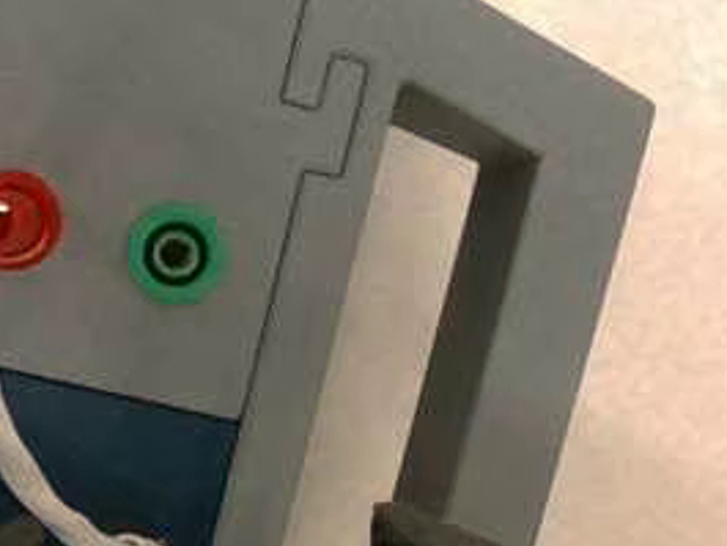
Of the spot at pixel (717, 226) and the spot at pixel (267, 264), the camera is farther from the spot at pixel (717, 226).
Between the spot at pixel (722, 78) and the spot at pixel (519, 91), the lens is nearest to the spot at pixel (519, 91).
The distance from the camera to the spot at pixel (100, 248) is 6.4 inches.
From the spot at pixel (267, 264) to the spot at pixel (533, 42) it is 1.9 inches.
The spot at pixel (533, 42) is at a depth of 6.8 inches.
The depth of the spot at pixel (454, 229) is 10.3 inches.
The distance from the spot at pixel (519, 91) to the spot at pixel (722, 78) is 4.4 inches.
